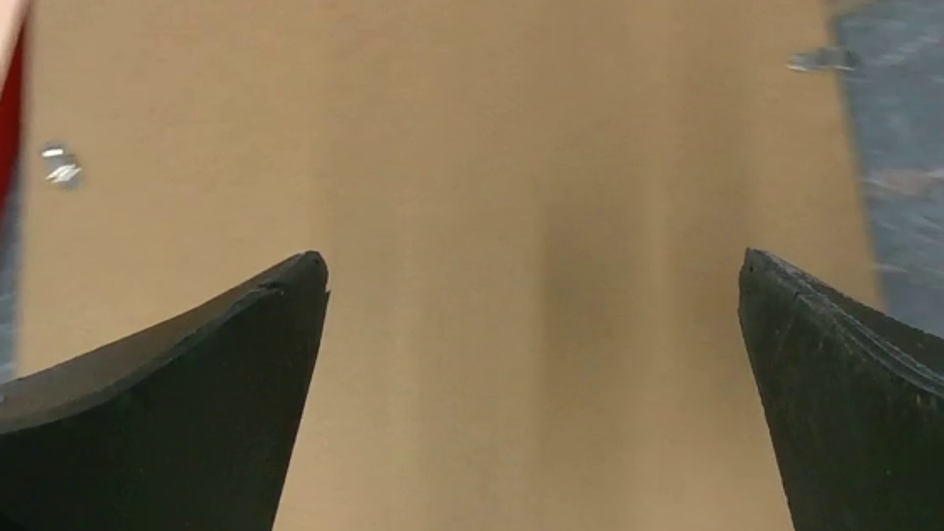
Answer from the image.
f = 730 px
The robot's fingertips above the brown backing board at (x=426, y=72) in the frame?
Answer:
No.
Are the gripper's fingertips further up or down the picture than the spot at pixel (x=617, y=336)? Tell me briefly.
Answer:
The gripper's fingertips are further up in the picture.
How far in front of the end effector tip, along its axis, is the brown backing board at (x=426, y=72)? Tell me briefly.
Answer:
The brown backing board at (x=426, y=72) is 11.7cm ahead.
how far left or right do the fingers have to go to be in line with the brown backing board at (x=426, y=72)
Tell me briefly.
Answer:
That's 3.8cm to the left.
